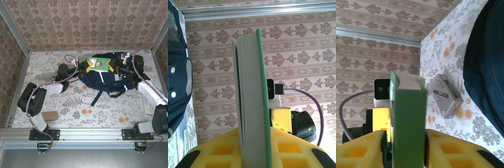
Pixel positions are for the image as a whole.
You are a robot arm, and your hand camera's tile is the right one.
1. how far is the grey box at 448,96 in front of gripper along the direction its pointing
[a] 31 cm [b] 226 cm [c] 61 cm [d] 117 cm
[a] 31 cm
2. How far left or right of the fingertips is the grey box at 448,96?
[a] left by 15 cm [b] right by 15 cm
[b] right by 15 cm
